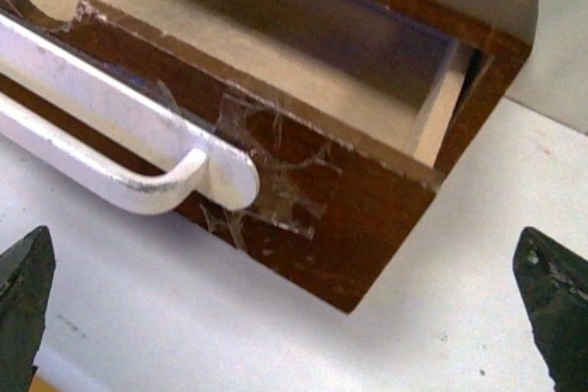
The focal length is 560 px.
Question: Is the gripper's aim off the handle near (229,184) by no more than 1 inch?
Answer: no

Question: Is the gripper's aim off the drawer near (350,100) by no more than 2 inches?
Answer: no

